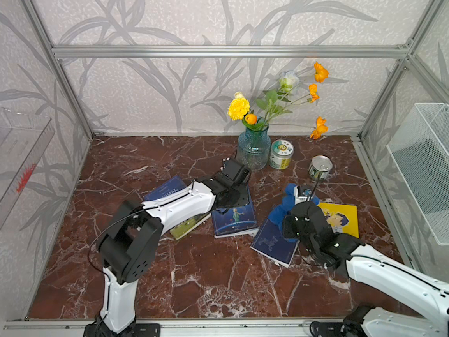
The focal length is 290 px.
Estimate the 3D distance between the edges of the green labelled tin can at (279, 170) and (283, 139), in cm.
11.9
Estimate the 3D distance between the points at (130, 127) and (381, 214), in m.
1.035
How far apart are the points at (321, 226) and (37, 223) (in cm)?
85.8
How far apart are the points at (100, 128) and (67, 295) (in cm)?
67.5
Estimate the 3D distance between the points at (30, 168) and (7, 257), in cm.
28.6
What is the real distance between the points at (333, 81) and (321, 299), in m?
0.752
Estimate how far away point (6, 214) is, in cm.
63.2
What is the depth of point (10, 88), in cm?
80.3
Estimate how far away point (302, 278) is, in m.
0.856
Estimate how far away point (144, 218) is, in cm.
53.2
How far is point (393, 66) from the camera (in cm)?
102.4
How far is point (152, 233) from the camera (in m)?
0.488
